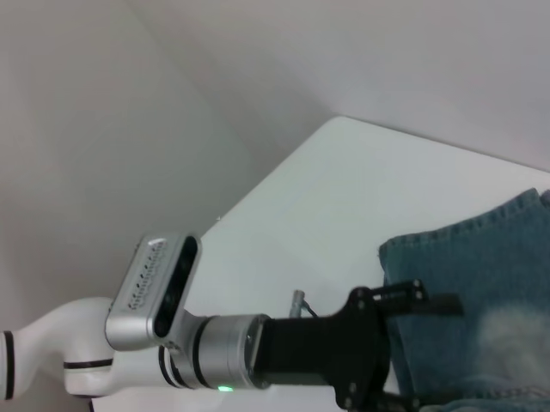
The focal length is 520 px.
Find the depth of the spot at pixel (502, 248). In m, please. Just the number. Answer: 0.521
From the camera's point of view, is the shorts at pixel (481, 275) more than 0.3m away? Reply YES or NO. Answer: YES
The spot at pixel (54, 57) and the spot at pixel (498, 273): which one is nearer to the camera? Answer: spot at pixel (498, 273)
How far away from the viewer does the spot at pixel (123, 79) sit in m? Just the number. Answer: 1.372
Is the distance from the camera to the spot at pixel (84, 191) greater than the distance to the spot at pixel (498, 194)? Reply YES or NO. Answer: YES
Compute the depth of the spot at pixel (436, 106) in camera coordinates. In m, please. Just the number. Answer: 0.638
